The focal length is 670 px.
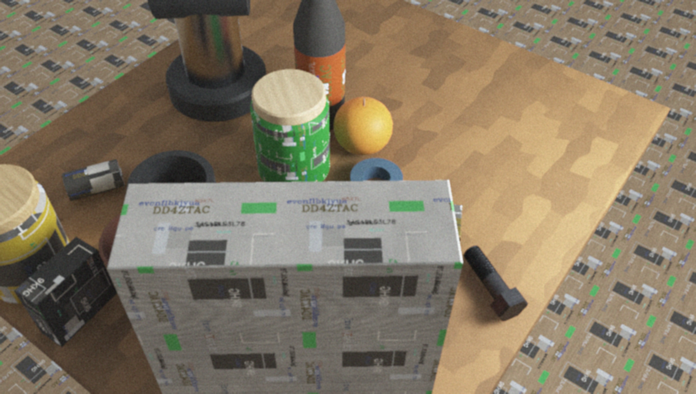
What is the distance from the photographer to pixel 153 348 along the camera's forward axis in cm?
40.7

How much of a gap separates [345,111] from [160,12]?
0.236m

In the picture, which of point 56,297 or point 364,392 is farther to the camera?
point 56,297

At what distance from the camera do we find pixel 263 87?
0.724 m

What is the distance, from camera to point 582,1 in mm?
2667

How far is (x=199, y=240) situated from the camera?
14.02 inches

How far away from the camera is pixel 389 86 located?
0.915 metres

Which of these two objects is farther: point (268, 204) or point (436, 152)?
point (436, 152)

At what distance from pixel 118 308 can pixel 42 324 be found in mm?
74

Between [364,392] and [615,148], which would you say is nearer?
[364,392]

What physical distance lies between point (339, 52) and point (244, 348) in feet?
1.484

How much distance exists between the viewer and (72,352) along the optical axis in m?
0.648

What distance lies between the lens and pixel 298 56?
0.782m

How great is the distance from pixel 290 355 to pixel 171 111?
0.541 meters

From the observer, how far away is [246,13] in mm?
778

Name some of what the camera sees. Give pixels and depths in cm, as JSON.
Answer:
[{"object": "box", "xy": [67, 290], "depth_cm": 62.3}, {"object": "bolt", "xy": [496, 286], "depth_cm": 67.5}, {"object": "jar", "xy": [290, 127], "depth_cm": 70.7}, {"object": "battery", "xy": [93, 180], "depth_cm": 75.8}]

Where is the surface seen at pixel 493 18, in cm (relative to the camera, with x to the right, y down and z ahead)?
(55.8, -68.4, 258.3)

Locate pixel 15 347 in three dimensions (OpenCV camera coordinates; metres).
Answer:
(-0.811, 0.367, 1.643)
